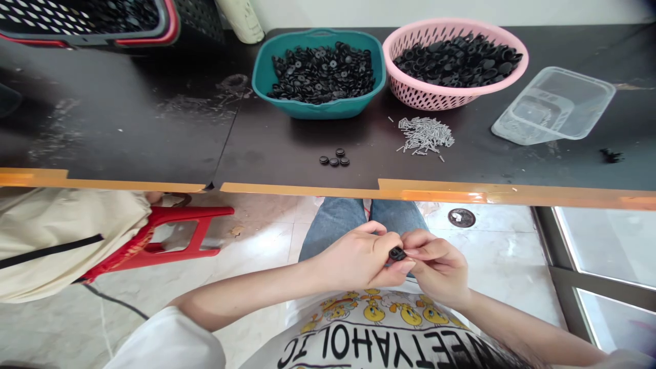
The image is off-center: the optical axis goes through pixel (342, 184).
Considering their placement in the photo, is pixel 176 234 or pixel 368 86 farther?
pixel 176 234

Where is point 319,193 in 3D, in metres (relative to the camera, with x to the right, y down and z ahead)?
(-0.040, 0.020, 0.286)

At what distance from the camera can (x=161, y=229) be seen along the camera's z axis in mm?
1061

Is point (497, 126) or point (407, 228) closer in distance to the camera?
point (497, 126)

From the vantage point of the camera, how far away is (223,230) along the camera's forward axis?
1032 mm

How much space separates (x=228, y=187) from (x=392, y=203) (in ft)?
1.378

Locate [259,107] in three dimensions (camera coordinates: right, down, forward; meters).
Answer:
(-0.176, -0.220, 0.347)

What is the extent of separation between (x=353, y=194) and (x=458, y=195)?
0.178 meters

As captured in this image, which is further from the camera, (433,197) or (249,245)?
(249,245)

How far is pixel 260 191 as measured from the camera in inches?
11.49

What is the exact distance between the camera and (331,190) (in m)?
0.287

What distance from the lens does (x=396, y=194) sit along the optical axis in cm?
27.9

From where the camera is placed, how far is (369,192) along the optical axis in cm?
28.3

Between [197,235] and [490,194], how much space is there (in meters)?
1.209

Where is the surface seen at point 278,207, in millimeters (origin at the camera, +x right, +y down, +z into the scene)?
(-412, 198, 1050)

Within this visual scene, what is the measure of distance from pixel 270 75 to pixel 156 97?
0.294 meters

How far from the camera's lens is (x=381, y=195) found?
0.280 m

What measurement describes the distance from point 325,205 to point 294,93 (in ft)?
1.188

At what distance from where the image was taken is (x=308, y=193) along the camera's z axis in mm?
287

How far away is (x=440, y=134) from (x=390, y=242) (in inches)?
11.05

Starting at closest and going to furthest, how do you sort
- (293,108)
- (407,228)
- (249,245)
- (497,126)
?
(293,108)
(497,126)
(407,228)
(249,245)

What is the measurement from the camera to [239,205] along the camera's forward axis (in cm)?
107.6

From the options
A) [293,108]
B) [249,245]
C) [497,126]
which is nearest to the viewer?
[293,108]
